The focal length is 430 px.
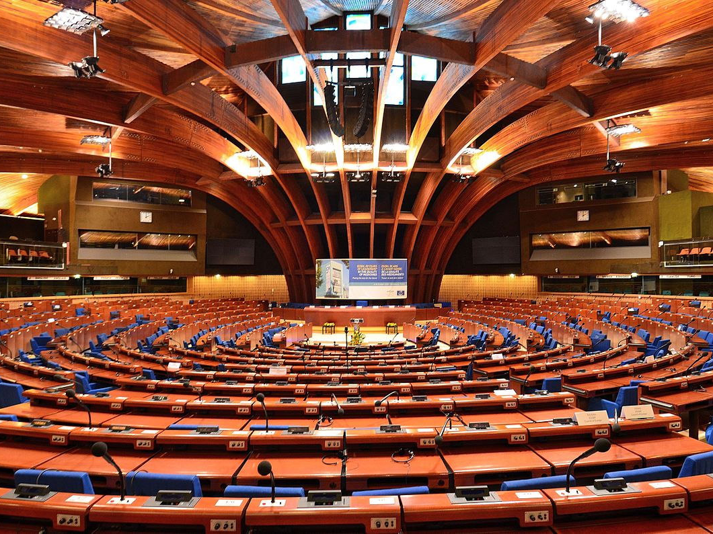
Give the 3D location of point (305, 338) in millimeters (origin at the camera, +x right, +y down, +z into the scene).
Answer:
(-2341, 3286, 19888)

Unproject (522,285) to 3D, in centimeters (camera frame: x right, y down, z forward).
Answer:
(1172, 133, 3056)

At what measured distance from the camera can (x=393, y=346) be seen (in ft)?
53.5

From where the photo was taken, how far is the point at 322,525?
9.43 ft

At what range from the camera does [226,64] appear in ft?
34.7

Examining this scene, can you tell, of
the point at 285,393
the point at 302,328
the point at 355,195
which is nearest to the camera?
the point at 285,393

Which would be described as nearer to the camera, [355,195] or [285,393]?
[285,393]

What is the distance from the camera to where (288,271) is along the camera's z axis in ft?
97.1

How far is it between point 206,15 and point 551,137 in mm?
14932

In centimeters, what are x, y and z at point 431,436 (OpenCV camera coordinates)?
(76, 171, 438)

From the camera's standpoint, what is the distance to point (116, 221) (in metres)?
27.4

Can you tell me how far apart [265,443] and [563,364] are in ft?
24.0

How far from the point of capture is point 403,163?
19.2 m

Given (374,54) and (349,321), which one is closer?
(374,54)

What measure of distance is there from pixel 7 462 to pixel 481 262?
29.7m

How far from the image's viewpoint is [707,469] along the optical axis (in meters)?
3.64

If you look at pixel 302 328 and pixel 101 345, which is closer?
pixel 101 345

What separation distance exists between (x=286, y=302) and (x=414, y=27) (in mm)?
24040

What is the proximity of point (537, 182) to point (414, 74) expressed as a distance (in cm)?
984

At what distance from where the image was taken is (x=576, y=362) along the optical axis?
9593 mm

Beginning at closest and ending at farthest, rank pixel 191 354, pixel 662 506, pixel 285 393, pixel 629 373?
1. pixel 662 506
2. pixel 285 393
3. pixel 629 373
4. pixel 191 354

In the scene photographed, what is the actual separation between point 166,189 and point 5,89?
709 inches

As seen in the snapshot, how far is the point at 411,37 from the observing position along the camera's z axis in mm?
10223
